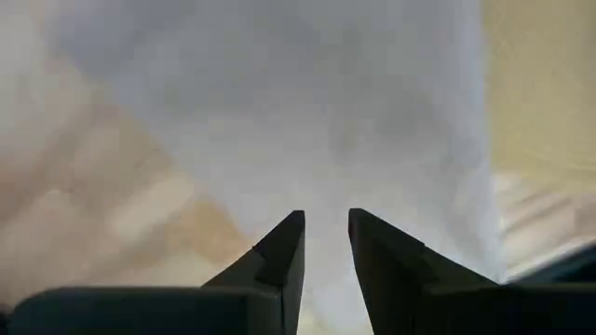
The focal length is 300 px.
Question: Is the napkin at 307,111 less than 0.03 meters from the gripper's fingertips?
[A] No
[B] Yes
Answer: A

